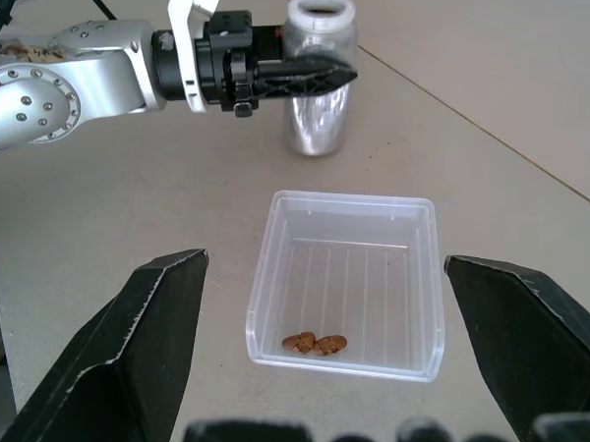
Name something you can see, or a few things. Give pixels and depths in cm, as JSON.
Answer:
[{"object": "box", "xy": [350, 198], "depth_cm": 25.7}]

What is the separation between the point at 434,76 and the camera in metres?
0.394

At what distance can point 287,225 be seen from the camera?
0.276 meters

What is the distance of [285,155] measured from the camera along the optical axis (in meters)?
0.341

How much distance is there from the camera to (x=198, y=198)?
1.046 feet

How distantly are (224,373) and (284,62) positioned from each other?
0.204m

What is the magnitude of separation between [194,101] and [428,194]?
0.190 m

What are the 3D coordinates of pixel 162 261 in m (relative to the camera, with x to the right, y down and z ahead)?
(-0.029, 0.009, 0.084)

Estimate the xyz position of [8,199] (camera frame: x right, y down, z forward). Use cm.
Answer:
(-24.4, -1.8, 33.0)

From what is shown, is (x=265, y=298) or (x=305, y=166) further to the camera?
(x=305, y=166)

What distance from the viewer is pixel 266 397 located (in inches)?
9.10

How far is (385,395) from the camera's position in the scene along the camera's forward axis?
0.228 metres

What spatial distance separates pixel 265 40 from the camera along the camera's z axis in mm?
264

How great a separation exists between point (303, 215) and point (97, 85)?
15.4cm

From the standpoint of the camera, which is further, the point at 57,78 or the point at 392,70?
the point at 392,70

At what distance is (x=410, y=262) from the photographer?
0.271 metres

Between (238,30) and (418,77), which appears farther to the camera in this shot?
(418,77)

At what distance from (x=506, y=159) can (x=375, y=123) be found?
0.116 m
